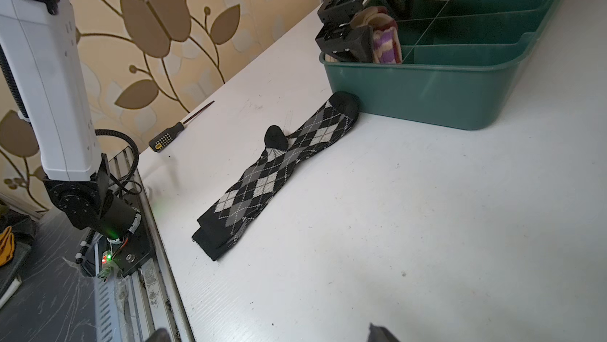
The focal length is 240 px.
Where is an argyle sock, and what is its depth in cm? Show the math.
Position in the image: (224, 222)
Edges: (196, 242), (345, 92)
Size in pixels = √((345 − 196)² + (242 − 92)²) = 211 px
Physical size ≈ 30.8 cm
Distance from the camera = focal length × physical size / size in pixels = 240 × 30.8 / 211 = 35.0 cm
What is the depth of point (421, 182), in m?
0.287
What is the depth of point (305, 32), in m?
0.633
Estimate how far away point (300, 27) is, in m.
0.662
